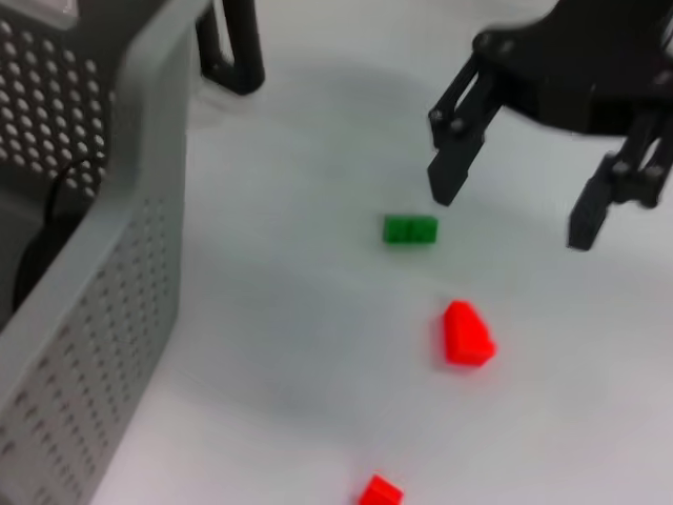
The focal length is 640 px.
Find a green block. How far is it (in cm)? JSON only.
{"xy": [409, 228], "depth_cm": 38.3}
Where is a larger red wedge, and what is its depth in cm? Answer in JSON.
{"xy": [466, 332], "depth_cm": 34.0}
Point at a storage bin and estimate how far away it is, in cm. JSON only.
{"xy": [95, 274], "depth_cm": 16.4}
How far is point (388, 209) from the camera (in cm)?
40.1
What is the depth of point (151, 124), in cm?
17.3
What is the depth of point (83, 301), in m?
0.185
